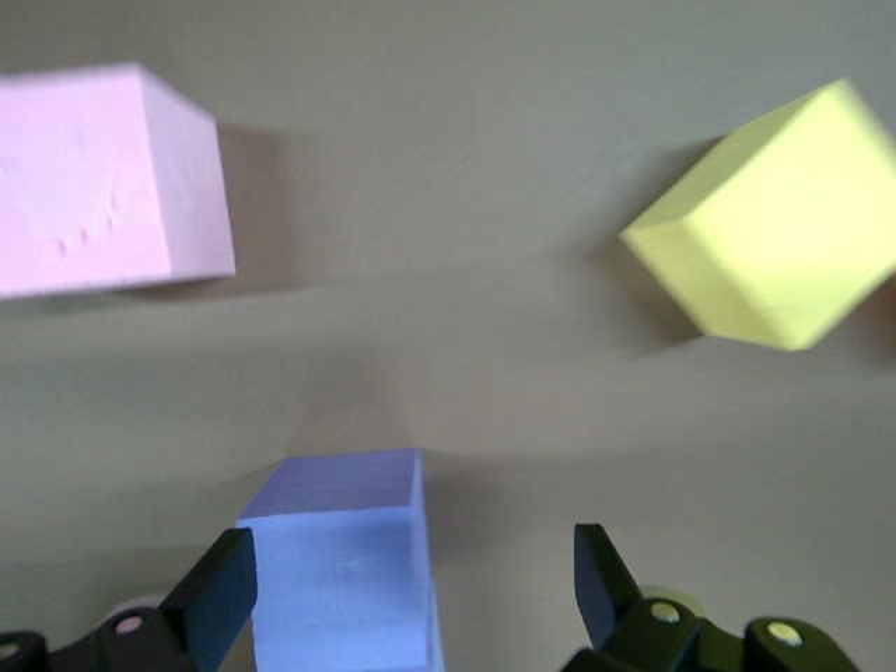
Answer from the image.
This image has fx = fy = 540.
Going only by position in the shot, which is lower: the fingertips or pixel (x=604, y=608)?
pixel (x=604, y=608)
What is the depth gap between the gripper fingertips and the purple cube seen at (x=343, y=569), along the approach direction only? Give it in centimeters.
around 0.7 centimeters
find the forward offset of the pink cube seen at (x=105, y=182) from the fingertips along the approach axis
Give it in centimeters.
around 1.4 centimeters
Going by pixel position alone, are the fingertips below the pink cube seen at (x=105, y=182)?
yes
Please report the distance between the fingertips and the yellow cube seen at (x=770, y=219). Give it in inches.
around 5.9 inches
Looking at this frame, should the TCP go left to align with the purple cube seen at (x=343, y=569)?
yes
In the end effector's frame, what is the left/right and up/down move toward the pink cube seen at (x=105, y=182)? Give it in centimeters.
left by 9.5 centimeters and up by 10.7 centimeters
